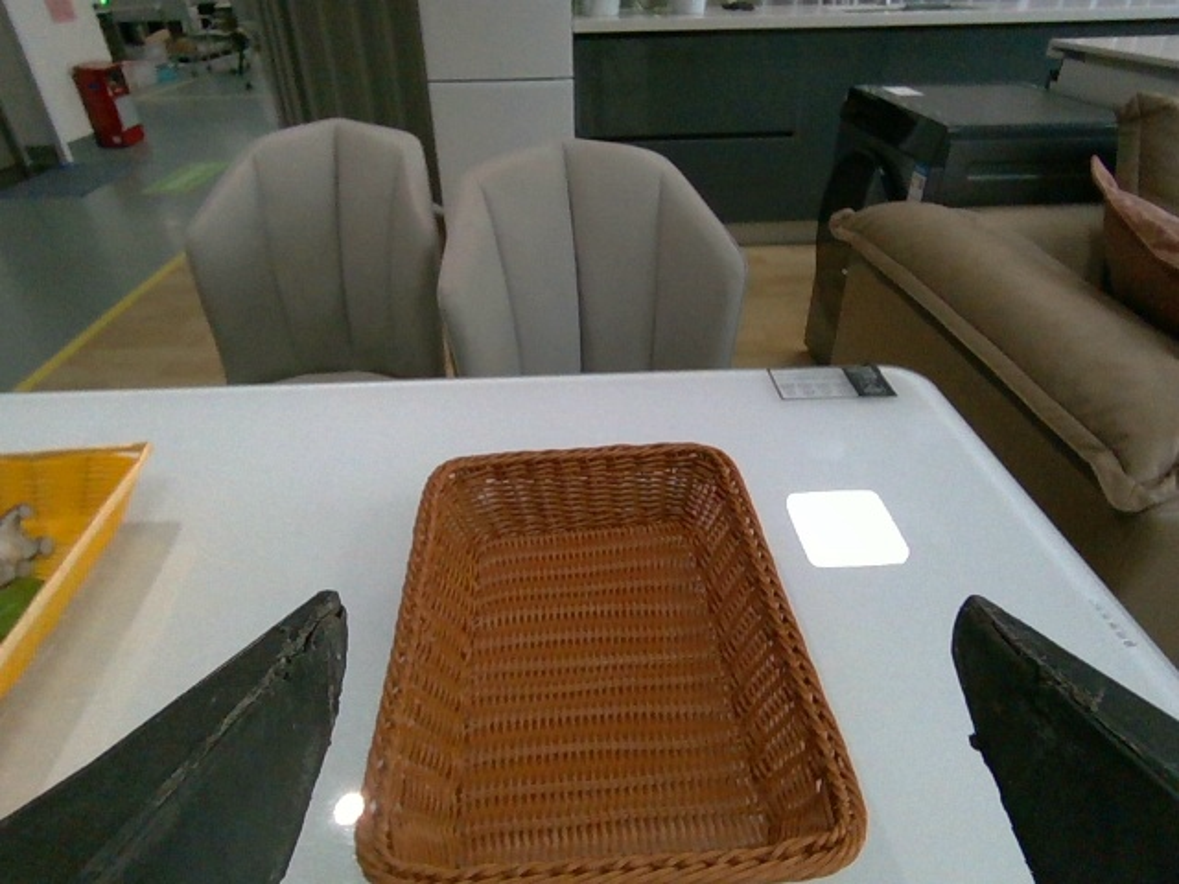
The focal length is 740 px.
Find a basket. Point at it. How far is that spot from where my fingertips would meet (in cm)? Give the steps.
Where the fingertips would meet: at (646, 614), depth: about 10.0 cm
Basket: at (603, 713), depth: about 46.4 cm
Forward = object depth - fingertip depth = 46.4 - 10.0 = 36.4 cm
Right of the fingertips: about 0.1 cm
Down from the fingertips: about 14.5 cm
Distance = sqrt(forward^2 + right^2 + down^2) = sqrt(36.4^2 + 0.1^2 + 14.5^2) = 39.2 cm
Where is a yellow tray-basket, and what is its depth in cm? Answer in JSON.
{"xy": [76, 488], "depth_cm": 63.7}
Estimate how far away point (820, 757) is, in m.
0.38
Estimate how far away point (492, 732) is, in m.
0.45
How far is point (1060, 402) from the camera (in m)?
1.01
